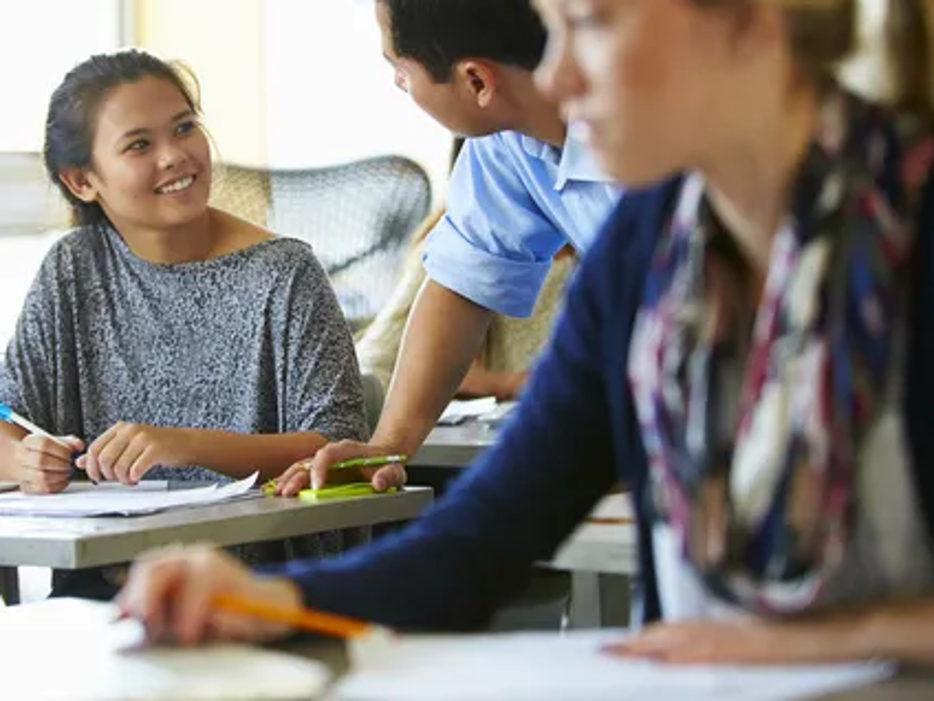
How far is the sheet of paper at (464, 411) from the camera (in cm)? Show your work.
Edge pixels: (441, 413), (496, 408)
Real span ≈ 9.7 cm
Span in pixels = √((496 - 441)² + (413 - 408)²) = 55 px
Focal length ≈ 1970 px
Depth = focal length × real span / span in pixels = 1970 × 9.7 / 55 = 347.4 cm
